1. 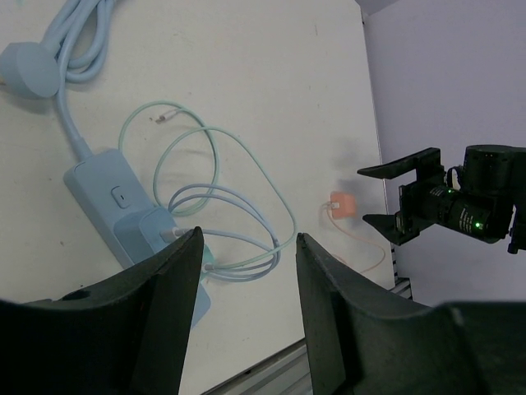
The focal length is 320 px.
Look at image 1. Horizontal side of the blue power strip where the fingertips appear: right
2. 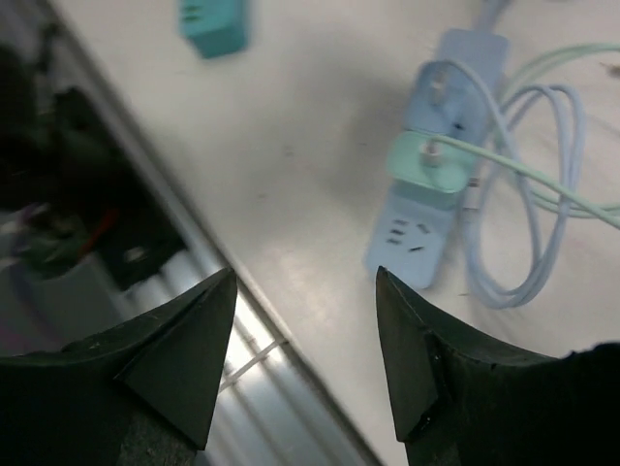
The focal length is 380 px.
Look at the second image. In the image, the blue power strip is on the right.
